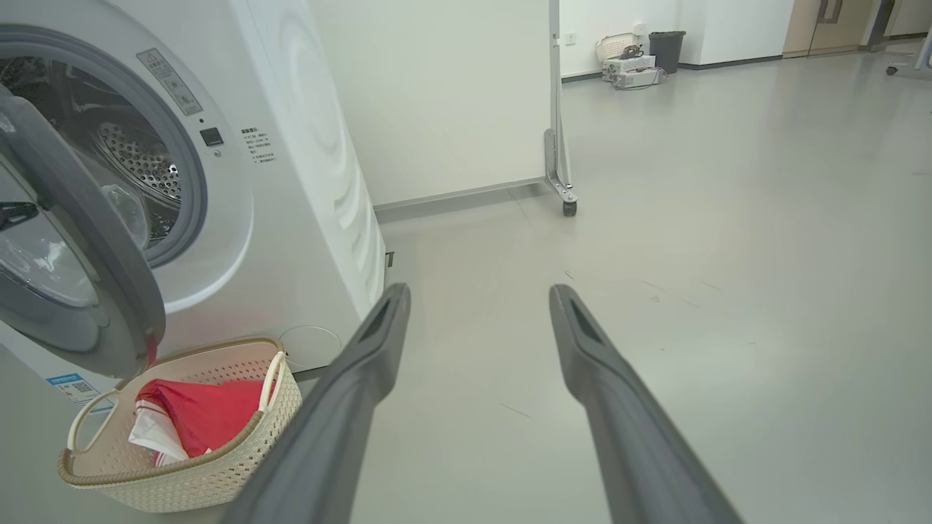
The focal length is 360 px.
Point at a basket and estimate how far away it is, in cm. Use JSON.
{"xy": [609, 46], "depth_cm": 276.3}
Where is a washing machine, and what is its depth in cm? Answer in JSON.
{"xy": [192, 237], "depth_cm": 51.8}
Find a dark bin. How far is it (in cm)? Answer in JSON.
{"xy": [665, 41], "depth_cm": 245.4}
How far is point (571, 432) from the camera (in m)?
0.52
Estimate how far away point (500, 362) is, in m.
0.66
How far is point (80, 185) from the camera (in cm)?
26.6
